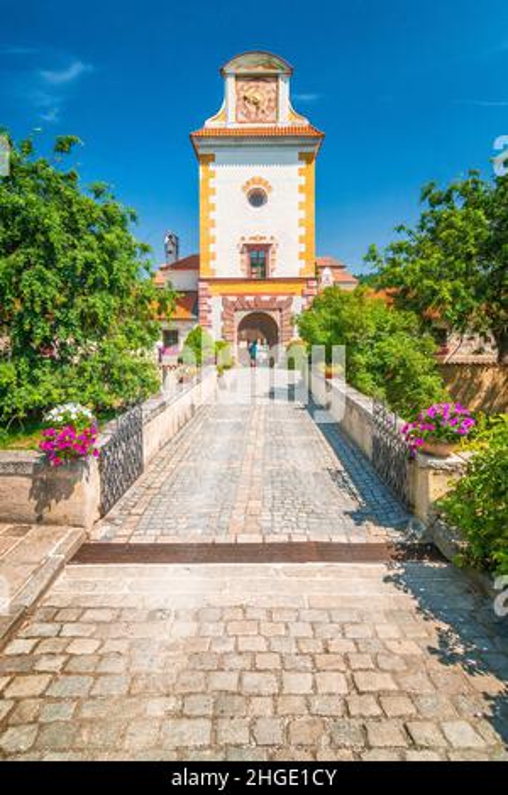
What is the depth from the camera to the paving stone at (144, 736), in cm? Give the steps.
Edge pixels: (125, 737), (159, 737)
Physical span parallel to the image plane ≈ 19.4 cm
Span in the image = 159 − 125 = 34 px
Focal length ≈ 460 px
Depth = focal length × physical span ÷ span in the image = 460 × 19.4 ÷ 34 = 262.5 cm
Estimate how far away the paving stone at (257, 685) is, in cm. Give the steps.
Edge pixels: (241, 683), (278, 684)
Physical span parallel to the image plane ≈ 24.2 cm
Span in the image = √((278 − 241)² + (684 − 683)²) = 37 px
Depth = focal length × physical span ÷ span in the image = 460 × 24.2 ÷ 37 = 300.9 cm
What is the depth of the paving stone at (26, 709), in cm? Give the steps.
Edge pixels: (12, 711), (41, 711)
Physical span parallel to the image plane ≈ 17.7 cm
Span in the image = 41 − 12 = 29 px
Depth = focal length × physical span ÷ span in the image = 460 × 17.7 ÷ 29 = 280.8 cm
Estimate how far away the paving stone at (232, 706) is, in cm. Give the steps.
Edge pixels: (213, 709), (247, 709)
Physical span parallel to the image plane ≈ 20.7 cm
Span in the image = 247 − 213 = 34 px
Depth = focal length × physical span ÷ span in the image = 460 × 20.7 ÷ 34 = 280.1 cm
